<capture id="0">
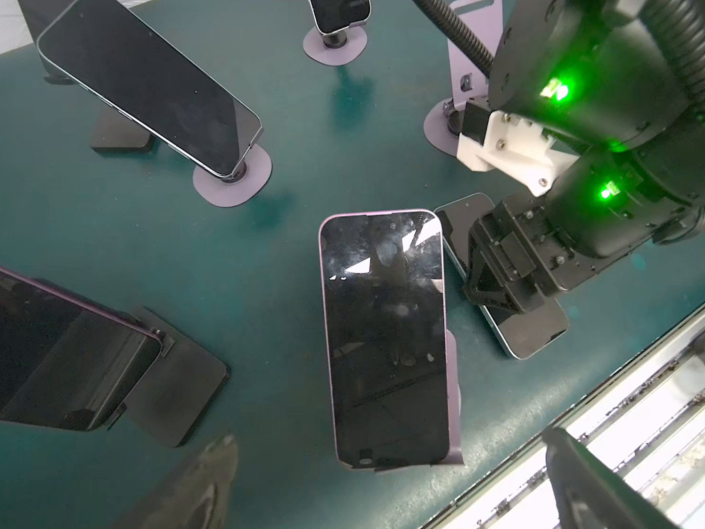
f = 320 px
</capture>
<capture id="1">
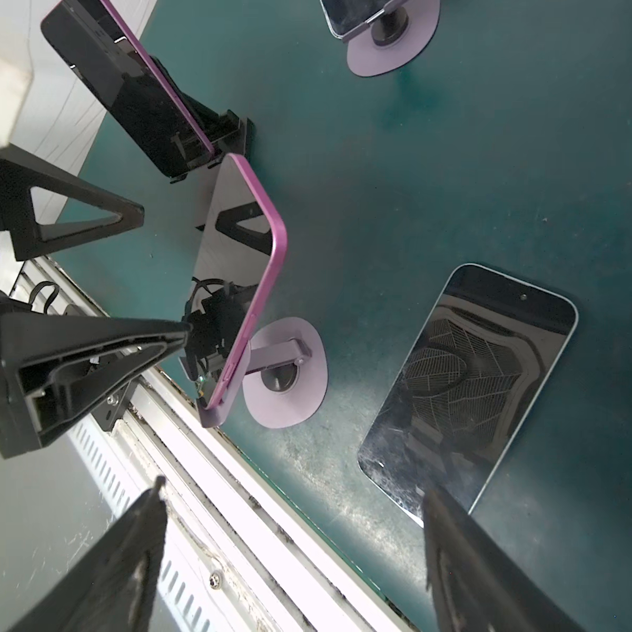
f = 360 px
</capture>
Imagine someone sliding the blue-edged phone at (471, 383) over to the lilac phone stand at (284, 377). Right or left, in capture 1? left
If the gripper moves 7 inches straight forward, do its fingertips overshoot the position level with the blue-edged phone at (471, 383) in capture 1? Yes.
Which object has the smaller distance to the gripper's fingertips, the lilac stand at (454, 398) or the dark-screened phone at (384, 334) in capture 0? dark-screened phone
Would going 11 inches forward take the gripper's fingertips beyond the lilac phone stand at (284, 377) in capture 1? Yes.
